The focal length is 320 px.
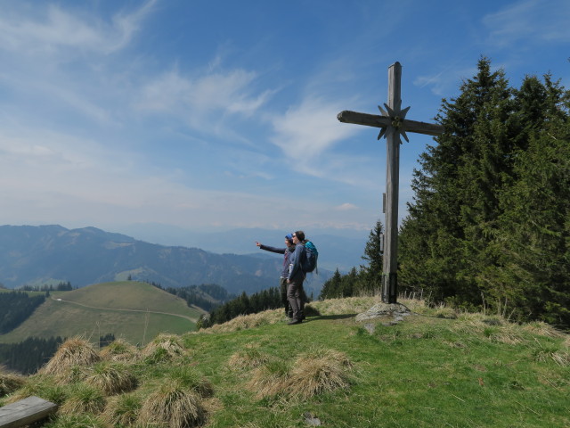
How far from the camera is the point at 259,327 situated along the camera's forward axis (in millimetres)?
10242

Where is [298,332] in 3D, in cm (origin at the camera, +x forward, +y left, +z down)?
(849, -37, 315)

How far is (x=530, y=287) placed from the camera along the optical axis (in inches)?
433

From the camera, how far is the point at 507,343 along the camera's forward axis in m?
6.66

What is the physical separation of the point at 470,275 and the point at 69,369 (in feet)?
53.2

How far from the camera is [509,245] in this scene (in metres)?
12.2

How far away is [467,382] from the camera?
16.4ft

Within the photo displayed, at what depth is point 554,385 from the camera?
4871 millimetres

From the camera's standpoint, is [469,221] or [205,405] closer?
[205,405]

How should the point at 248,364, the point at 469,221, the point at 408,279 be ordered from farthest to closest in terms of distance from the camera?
the point at 408,279
the point at 469,221
the point at 248,364

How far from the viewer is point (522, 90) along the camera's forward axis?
17219mm

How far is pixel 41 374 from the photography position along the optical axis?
7254 millimetres

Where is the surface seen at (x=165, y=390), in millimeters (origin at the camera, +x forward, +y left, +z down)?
(4645, 1746, 2578)

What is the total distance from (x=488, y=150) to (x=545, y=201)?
17.4ft

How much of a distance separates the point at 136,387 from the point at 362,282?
4067cm

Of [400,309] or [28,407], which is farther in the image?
[400,309]

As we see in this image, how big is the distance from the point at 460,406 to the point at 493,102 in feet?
58.2

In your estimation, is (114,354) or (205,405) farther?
(114,354)

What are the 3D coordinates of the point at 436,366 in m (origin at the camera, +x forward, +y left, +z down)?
(5.62, -2.68, 2.70)

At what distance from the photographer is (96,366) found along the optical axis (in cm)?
604

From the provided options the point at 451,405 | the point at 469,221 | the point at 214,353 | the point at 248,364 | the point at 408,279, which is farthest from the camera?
the point at 408,279

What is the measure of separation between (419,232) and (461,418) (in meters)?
19.6

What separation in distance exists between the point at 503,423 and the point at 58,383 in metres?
7.49
